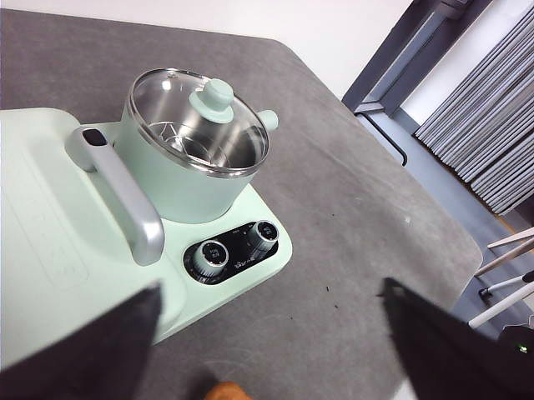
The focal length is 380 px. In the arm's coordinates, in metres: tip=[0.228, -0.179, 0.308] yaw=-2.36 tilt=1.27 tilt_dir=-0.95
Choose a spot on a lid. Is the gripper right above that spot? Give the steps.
Lid: at (189, 114)
Spot straight below the gripper: below the picture
Offset right in the picture ~ -0.041 m
Offset up in the picture ~ 0.302 m
Picture right, in the arm's axes = (cos(yaw), sin(yaw)) = (cos(-2.36), sin(-2.36)) = (-0.710, -0.704)
Picture up, in the arm's axes = (-sin(yaw), cos(yaw)) = (0.704, -0.710)
Move = offset right * picture right + offset up * picture up = -0.041 * (-0.710, -0.704) + 0.302 * (0.704, -0.710) = (0.242, -0.186) m
Target = tip + move = (0.228, -0.179) + (0.242, -0.186) = (0.470, -0.365) m
Length of the move = sqrt(0.242**2 + (-0.186)**2) = 0.305 m
Lined up (within 0.02 m)? 0.305 >= 0.02, so no
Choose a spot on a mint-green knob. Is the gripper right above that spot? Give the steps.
Mint-green knob: at (212, 102)
Spot straight below the gripper: below the picture
Offset right in the picture ~ -0.026 m
Offset up in the picture ~ 0.279 m
Picture right, in the arm's axes = (cos(yaw), sin(yaw)) = (cos(-2.36), sin(-2.36)) = (-0.710, -0.704)
Picture up, in the arm's axes = (-sin(yaw), cos(yaw)) = (0.704, -0.710)
Move = offset right * picture right + offset up * picture up = -0.026 * (-0.710, -0.704) + 0.279 * (0.704, -0.710) = (0.215, -0.180) m
Target = tip + move = (0.228, -0.179) + (0.215, -0.180) = (0.443, -0.359) m
Length of the move = sqrt(0.215**2 + (-0.180)**2) = 0.280 m
Lined up (within 0.02 m)? 0.280 >= 0.02, so no
